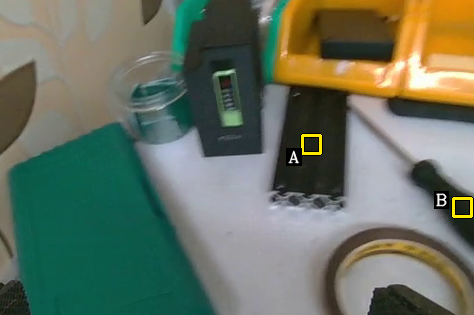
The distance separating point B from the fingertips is 27.0 cm.
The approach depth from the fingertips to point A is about 27.0 cm.
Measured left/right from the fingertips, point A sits 9.7 cm to the right.
